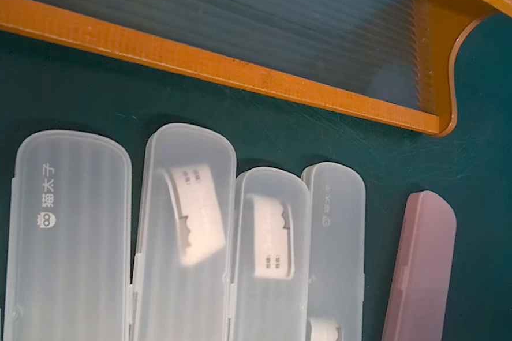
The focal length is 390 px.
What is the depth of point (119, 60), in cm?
28.8
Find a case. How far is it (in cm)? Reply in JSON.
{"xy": [182, 266], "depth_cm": 28.4}
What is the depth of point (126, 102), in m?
0.288
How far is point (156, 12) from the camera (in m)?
0.299
